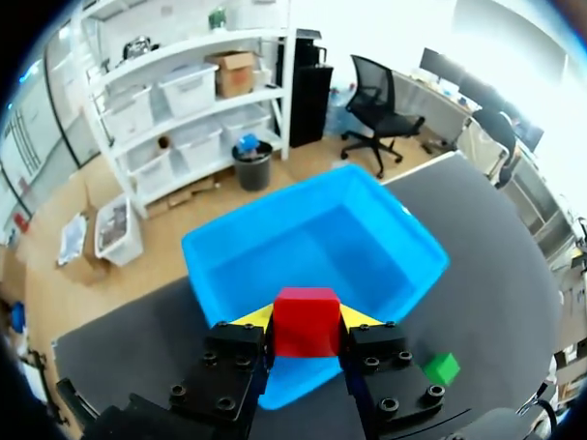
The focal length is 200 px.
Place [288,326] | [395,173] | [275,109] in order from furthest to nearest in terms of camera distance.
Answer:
[395,173] → [275,109] → [288,326]

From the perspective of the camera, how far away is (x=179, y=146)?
100.1 cm

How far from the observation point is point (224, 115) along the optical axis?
1214 mm

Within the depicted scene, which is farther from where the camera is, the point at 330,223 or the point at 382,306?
the point at 330,223

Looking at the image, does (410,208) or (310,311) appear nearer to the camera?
(310,311)

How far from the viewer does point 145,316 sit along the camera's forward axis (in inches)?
7.34

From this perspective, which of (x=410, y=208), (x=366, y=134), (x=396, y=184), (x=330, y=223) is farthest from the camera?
(x=366, y=134)

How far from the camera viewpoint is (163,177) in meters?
1.058

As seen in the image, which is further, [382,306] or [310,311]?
[382,306]

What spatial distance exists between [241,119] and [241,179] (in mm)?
416

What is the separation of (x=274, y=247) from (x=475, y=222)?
0.409 m

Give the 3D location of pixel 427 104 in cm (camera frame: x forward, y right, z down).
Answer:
(184.6, 164.5, -148.0)

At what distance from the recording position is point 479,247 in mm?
266

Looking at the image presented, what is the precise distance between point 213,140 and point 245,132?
206 millimetres

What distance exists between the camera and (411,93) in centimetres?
196.3

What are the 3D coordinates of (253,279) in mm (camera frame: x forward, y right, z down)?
(223, -46, 68)

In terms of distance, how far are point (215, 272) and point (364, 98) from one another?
154.7cm

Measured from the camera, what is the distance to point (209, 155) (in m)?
1.144

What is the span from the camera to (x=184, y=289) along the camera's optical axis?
0.215 m

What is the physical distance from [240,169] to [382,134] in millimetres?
919

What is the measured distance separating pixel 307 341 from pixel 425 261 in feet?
0.593

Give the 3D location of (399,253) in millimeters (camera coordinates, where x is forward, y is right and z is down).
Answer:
(231, 134, 42)

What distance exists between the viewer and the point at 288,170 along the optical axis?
1.436 metres
